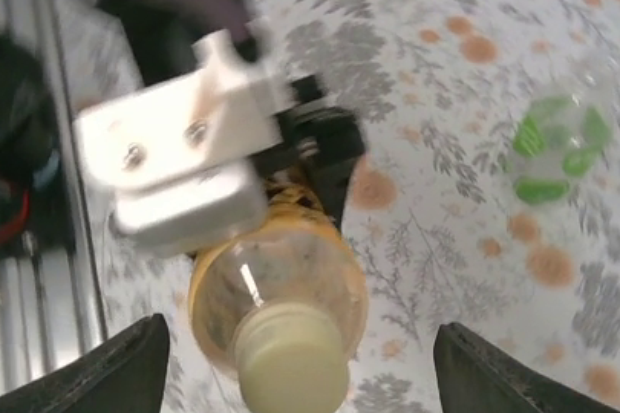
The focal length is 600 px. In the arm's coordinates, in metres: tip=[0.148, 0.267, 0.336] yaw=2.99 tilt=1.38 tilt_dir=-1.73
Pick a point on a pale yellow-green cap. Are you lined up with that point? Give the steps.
Pale yellow-green cap: pixel (293, 366)
Where the gripper would land if lowered vertically: (300, 347)
Gap right in the picture ~ -0.002 m
Gap up in the picture ~ -0.004 m
Picture right, in the arm's axes = (cos(yaw), sin(yaw)) = (cos(2.99), sin(2.99)) = (-0.989, 0.151)
Picture up, in the arm's axes = (-sin(yaw), cos(yaw)) = (-0.151, -0.989)
Move = gap right * picture right + gap up * picture up = -0.002 * (-0.989, 0.151) + (-0.004) * (-0.151, -0.989) = (0.003, 0.004) m
Goal = tip + move = (0.148, 0.267) + (0.003, 0.004) = (0.151, 0.271) m
Distance to move = sqrt(0.003**2 + 0.004**2) = 0.005 m
Lined up (within 0.02 m)? 0.005 < 0.02, so yes
